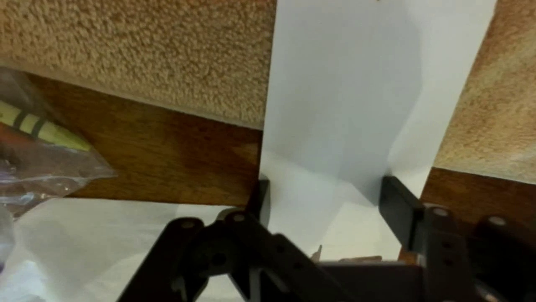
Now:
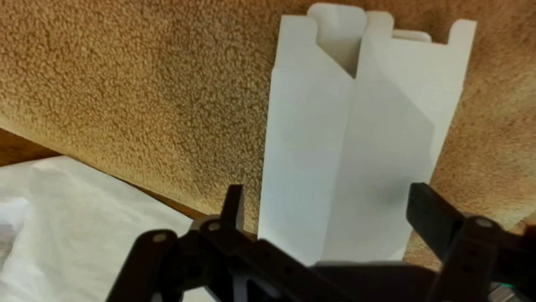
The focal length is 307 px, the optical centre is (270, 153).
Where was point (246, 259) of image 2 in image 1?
on the gripper
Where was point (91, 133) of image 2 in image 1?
[233, 79]
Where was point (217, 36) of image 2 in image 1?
out of view
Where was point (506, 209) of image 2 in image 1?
out of view
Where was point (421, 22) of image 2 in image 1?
out of view
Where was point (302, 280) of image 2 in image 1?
on the gripper
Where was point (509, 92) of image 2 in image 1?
out of view
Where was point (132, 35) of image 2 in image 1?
out of view
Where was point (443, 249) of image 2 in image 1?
on the gripper
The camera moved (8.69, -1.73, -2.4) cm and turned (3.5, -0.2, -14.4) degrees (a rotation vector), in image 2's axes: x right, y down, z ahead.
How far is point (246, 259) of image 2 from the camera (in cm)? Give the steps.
Same point in image 1: it moves with the camera, so can't triangulate
Estimated depth ≈ 9.0 cm
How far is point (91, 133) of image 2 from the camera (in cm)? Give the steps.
Same point in image 1: (233, 79)
Lens distortion: small
With the camera's turn undone = (233, 79) rotated by (-3.5, 0.2, 14.4) degrees = (252, 92)
Parallax in x = 252 − 91 = 161 px
Pixels from centre = 252 − 270 = -18 px
Depth = (focal length × move right − pixels from centre × move ahead) / parallax = (307 × 8.69 − (-18) × (-2.4)) / 161 = (2667.83 − 43.2) / 161 = 2624.63 / 161 = 16.3 cm
